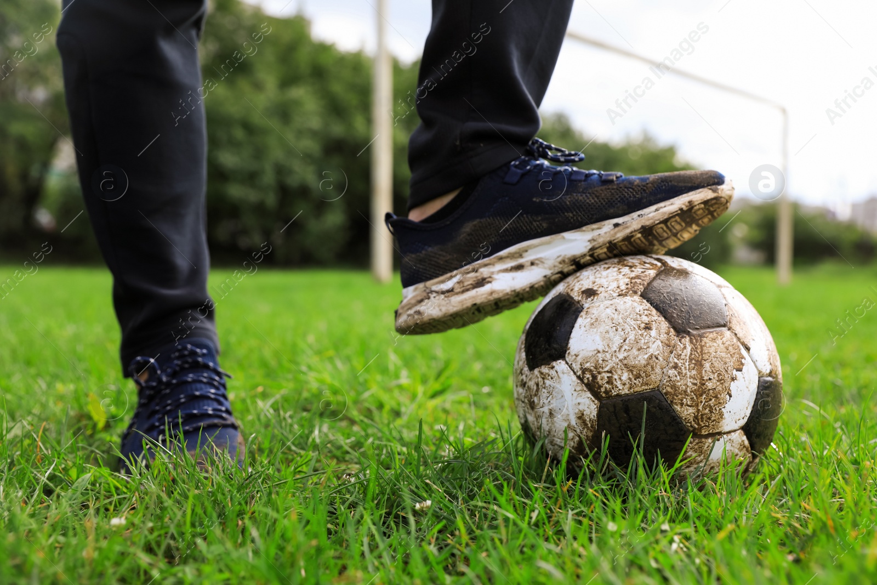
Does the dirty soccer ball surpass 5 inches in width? yes
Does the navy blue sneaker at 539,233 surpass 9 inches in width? no
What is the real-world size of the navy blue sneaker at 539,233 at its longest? 11.6 inches
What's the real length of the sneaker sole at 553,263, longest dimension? 12.2 inches
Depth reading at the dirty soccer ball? 22.3 inches
